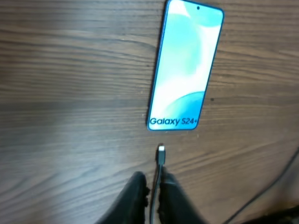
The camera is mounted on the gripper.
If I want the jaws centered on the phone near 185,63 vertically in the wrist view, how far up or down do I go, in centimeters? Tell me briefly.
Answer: 1.0 cm up.
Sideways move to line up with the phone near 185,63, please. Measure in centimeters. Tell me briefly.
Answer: Just about 3.6 cm right.
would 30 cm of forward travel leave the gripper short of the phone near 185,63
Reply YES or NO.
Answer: NO
